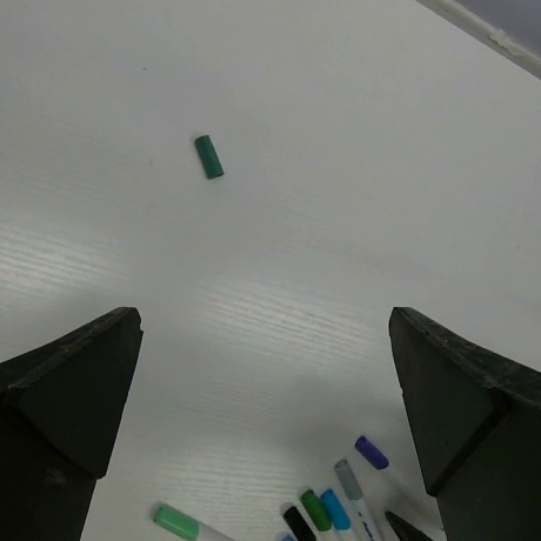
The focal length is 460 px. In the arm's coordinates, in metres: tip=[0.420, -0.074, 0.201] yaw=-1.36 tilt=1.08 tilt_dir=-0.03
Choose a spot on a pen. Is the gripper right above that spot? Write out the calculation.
Pen: at (347, 479)
Where the gripper would land: (164, 322)
Gap right in the picture ≈ 0.147 m
Gap up in the picture ≈ -0.122 m
Picture right, in the arm's axes = (cos(yaw), sin(yaw)) = (cos(-1.36), sin(-1.36)) = (0.209, -0.978)
Picture up, in the arm's axes = (-sin(yaw), cos(yaw)) = (0.978, 0.209)
Move = gap right * picture right + gap up * picture up = 0.147 * (0.209, -0.978) + (-0.122) * (0.978, 0.209) = (-0.089, -0.169) m
Goal = tip + move = (0.420, -0.074) + (-0.089, -0.169) = (0.331, -0.243) m
Length of the move = sqrt((-0.089)^2 + (-0.169)^2) = 0.191 m
Lined up (within 0.02 m)? 0.191 >= 0.02, so no
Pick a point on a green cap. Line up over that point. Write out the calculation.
Green cap: at (169, 518)
Where the gripper would land: (164, 322)
Gap right in the picture ≈ 0.008 m
Gap up in the picture ≈ -0.130 m
Picture right, in the arm's axes = (cos(yaw), sin(yaw)) = (cos(-1.36), sin(-1.36)) = (0.209, -0.978)
Picture up, in the arm's axes = (-sin(yaw), cos(yaw)) = (0.978, 0.209)
Move = gap right * picture right + gap up * picture up = 0.008 * (0.209, -0.978) + (-0.130) * (0.978, 0.209) = (-0.125, -0.035) m
Goal = tip + move = (0.420, -0.074) + (-0.125, -0.035) = (0.295, -0.109) m
Length of the move = sqrt((-0.125)^2 + (-0.035)^2) = 0.130 m
Lined up before the move (within 0.02 m)? 0.130 >= 0.02, so no
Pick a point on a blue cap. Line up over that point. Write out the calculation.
Blue cap: at (363, 446)
Where the gripper would land: (164, 322)
Gap right in the picture ≈ 0.161 m
Gap up in the picture ≈ -0.099 m
Picture right, in the arm's axes = (cos(yaw), sin(yaw)) = (cos(-1.36), sin(-1.36)) = (0.209, -0.978)
Picture up, in the arm's axes = (-sin(yaw), cos(yaw)) = (0.978, 0.209)
Move = gap right * picture right + gap up * picture up = 0.161 * (0.209, -0.978) + (-0.099) * (0.978, 0.209) = (-0.063, -0.178) m
Goal = tip + move = (0.420, -0.074) + (-0.063, -0.178) = (0.357, -0.252) m
Length of the move = sqrt((-0.063)^2 + (-0.178)^2) = 0.189 m
Lined up before the move (within 0.02 m)? 0.189 >= 0.02, so no
